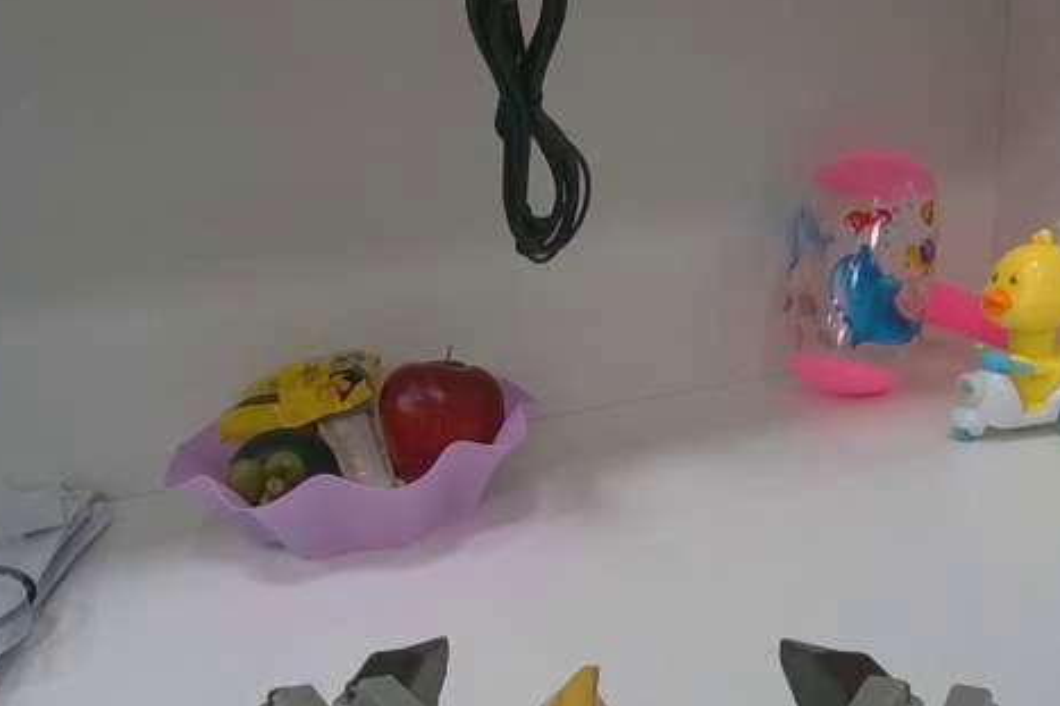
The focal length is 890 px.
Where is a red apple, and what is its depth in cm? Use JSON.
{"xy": [439, 402], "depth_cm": 52.1}
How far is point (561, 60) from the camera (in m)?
0.61
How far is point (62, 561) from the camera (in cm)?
50.7
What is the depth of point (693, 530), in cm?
48.7
